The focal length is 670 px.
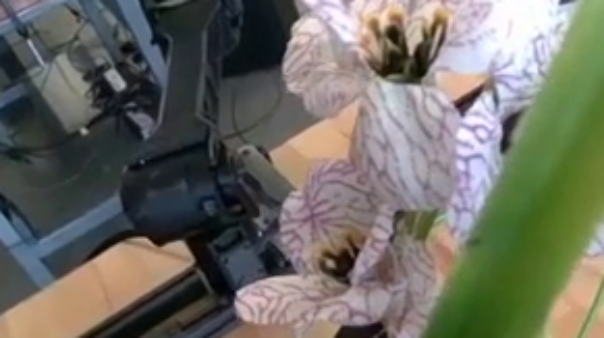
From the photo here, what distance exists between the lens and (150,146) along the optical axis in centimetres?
48.7

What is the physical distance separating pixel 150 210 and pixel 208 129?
7.0 centimetres

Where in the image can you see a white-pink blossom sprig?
[569, 171]

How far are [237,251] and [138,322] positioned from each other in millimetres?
118

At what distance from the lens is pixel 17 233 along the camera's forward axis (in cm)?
152.3

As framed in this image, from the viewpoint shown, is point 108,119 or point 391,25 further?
point 108,119

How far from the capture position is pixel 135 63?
2.293 metres

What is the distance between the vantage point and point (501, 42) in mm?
110

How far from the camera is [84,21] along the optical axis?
244.5cm

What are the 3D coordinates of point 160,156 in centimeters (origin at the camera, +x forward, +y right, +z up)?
(47.4, -9.8, 0.8)

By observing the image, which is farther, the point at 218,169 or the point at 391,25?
the point at 218,169

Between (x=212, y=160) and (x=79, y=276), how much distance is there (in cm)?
26.1

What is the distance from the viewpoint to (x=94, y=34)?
7.907 ft

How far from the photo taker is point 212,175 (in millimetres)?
460

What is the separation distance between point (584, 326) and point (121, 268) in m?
0.413

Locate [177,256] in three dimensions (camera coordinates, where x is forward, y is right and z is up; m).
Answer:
(0.621, -0.115, -0.081)

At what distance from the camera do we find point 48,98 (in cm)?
235.2

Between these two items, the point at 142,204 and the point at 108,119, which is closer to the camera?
the point at 142,204
